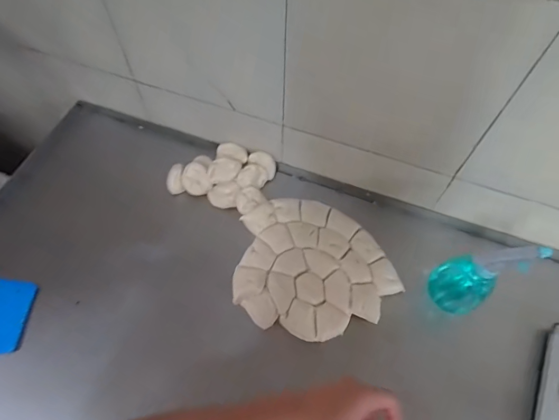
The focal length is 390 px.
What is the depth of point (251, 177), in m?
0.73
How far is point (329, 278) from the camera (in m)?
0.66
